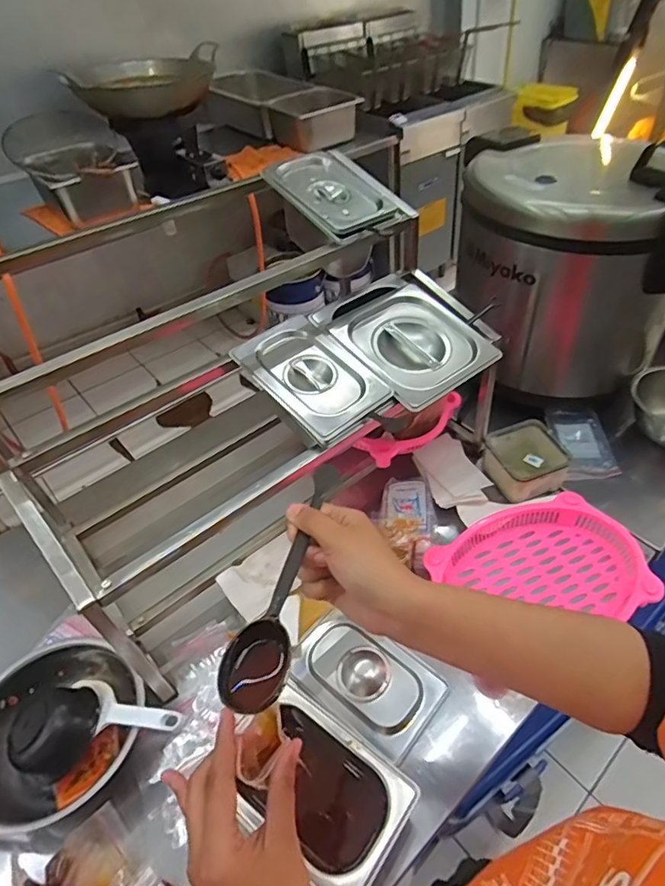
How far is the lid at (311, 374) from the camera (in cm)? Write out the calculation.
Endpoints: (264, 331), (360, 426)
True size ≈ 16.1 cm
Size in pixels = √((360 - 264)² + (426 - 331)²) = 135 px
Focal length ≈ 530 px
Distance from the camera = focal length × true size / size in pixels = 530 × 16.1 / 135 = 63.2 cm
